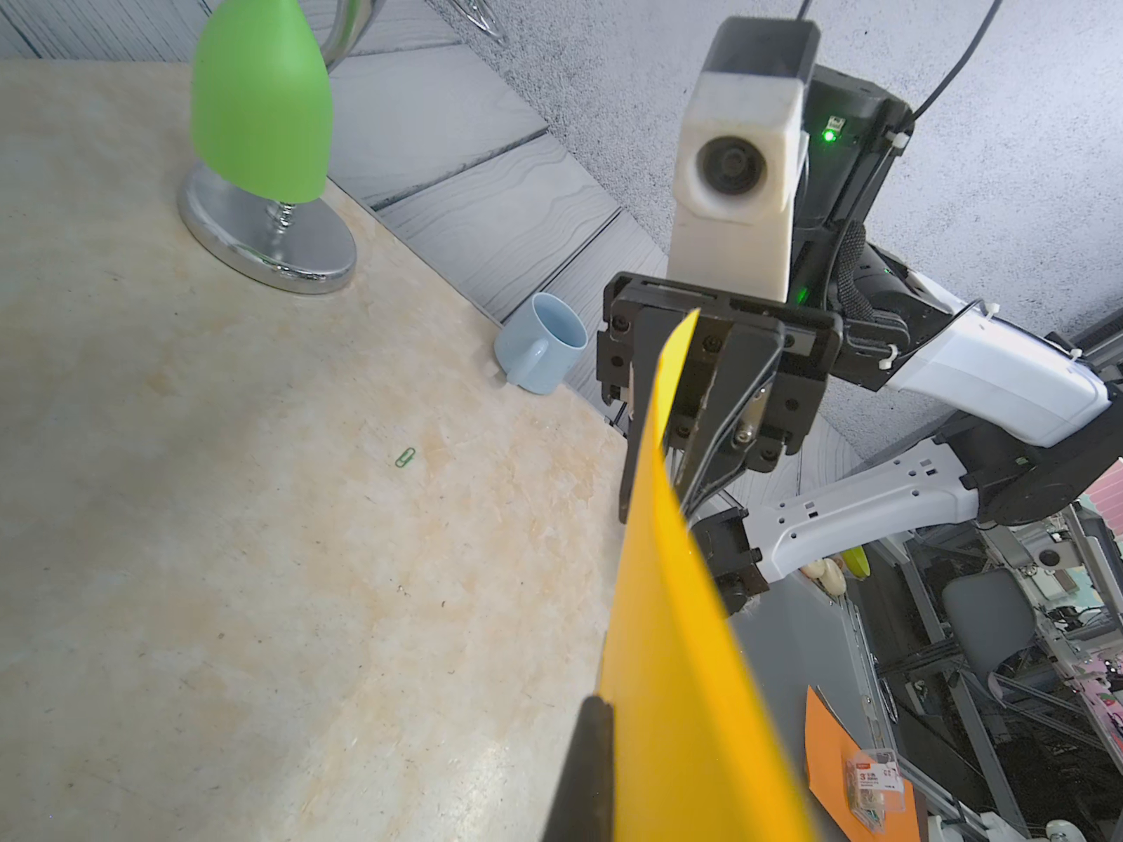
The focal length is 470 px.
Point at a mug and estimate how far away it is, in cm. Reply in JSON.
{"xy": [542, 340], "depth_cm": 57.0}
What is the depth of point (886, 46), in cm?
50.3
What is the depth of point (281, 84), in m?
0.296
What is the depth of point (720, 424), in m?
0.160
